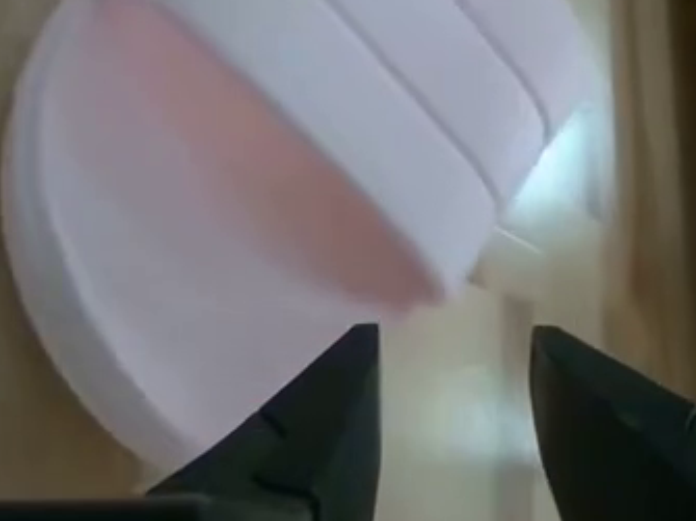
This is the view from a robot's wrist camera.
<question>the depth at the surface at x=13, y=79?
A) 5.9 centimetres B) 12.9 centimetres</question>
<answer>B) 12.9 centimetres</answer>
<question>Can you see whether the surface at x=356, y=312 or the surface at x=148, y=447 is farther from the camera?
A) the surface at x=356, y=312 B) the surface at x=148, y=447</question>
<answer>A) the surface at x=356, y=312</answer>
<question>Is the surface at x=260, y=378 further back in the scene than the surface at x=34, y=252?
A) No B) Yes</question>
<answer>B) Yes</answer>
